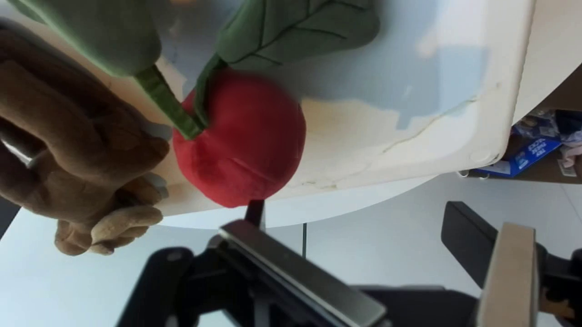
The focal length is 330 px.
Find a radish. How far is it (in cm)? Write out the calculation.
Location: (241, 140)
Edge pixels: (201, 192), (283, 90)
Size in the image = sqrt((283 - 201)^2 + (192 - 90)^2) = 131 px
Real size: about 7.1 cm
Distance from the camera = focal length * real size / size in the image = 330 * 7.1 / 131 = 17.9 cm
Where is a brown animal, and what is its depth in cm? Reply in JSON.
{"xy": [68, 150], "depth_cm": 18.8}
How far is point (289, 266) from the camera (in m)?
0.092
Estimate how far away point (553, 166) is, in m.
1.250
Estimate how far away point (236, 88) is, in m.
0.169
